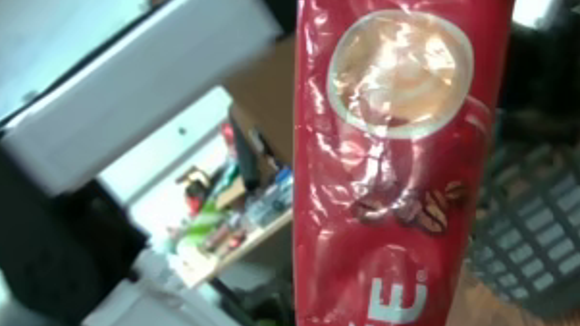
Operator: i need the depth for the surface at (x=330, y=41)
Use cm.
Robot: 8.0 cm
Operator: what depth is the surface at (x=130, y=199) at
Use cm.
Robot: 285.4 cm
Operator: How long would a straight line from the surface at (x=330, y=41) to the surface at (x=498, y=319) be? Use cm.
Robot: 70.1 cm
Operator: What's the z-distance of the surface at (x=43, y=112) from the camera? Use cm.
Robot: 40.1 cm
